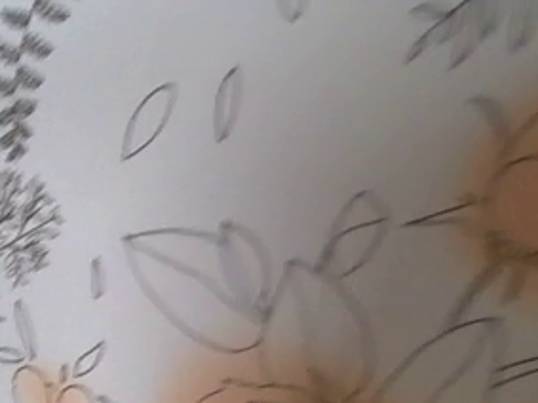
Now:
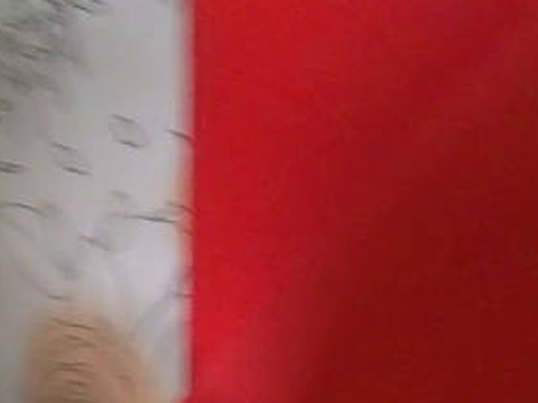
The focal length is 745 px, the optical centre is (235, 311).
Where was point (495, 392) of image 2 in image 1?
out of view
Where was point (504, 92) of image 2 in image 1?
out of view
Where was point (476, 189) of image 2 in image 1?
out of view
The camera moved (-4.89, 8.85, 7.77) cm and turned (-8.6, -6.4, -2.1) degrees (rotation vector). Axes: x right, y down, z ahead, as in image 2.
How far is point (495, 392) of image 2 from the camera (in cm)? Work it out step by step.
Match in image 1: out of view, so can't triangulate
Depth by eye ≈ 7.2 cm
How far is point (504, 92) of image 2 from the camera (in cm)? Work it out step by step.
Match in image 1: out of view, so can't triangulate
Depth by eye ≈ 6.5 cm
